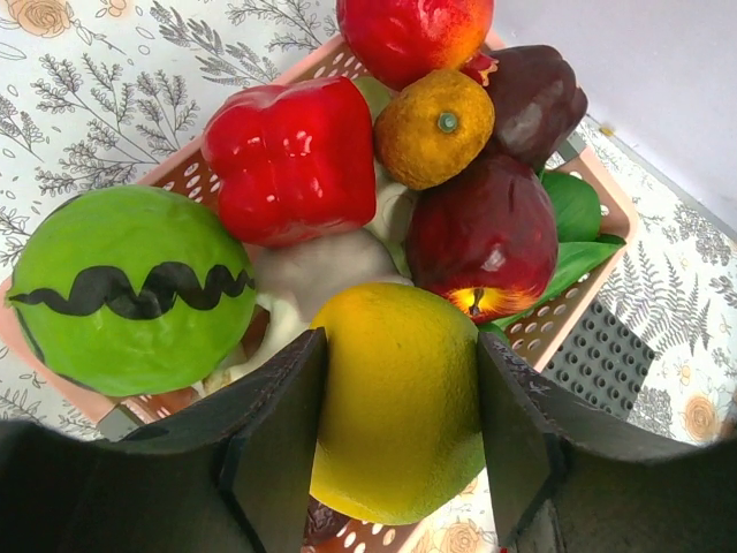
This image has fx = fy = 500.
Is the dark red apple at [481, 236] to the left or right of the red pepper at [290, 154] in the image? Right.
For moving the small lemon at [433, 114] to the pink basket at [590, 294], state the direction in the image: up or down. Down.
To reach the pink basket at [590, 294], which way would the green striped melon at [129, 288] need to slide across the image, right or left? Right.
